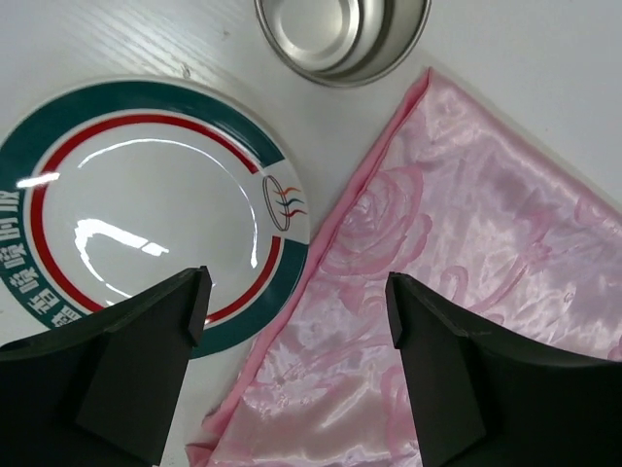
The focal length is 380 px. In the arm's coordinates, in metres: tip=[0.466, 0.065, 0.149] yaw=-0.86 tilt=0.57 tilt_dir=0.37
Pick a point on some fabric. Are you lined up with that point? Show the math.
Fabric: pixel (452, 203)
Spot straight below the gripper: (266, 201)
Error right in the picture ≈ 0.143 m
Error up in the picture ≈ -0.010 m
Picture right, in the arm's axes = (cos(yaw), sin(yaw)) = (cos(-0.86), sin(-0.86)) = (0.652, -0.758)
Picture up, in the arm's axes = (-sin(yaw), cos(yaw)) = (0.758, 0.652)
Move = error right * picture right + error up * picture up = 0.143 * (0.652, -0.758) + (-0.010) * (0.758, 0.652) = (0.086, -0.115) m
Goal = tip + move = (0.466, 0.065) + (0.086, -0.115) = (0.552, -0.050) m
Length of the move = sqrt(0.086^2 + (-0.115)^2) = 0.144 m
Lined up (within 0.02 m)? 0.144 >= 0.02, so no
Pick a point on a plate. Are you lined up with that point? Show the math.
Plate: pixel (137, 180)
Spot straight below the gripper: (266, 201)
Error right in the picture ≈ -0.083 m
Error up in the picture ≈ 0.016 m
Picture right, in the arm's axes = (cos(yaw), sin(yaw)) = (cos(-0.86), sin(-0.86)) = (0.652, -0.758)
Picture up, in the arm's axes = (-sin(yaw), cos(yaw)) = (0.758, 0.652)
Move = error right * picture right + error up * picture up = -0.083 * (0.652, -0.758) + 0.016 * (0.758, 0.652) = (-0.042, 0.073) m
Goal = tip + move = (0.466, 0.065) + (-0.042, 0.073) = (0.424, 0.138) m
Length of the move = sqrt((-0.042)^2 + 0.073^2) = 0.084 m
Lined up (within 0.02 m)? 0.084 >= 0.02, so no
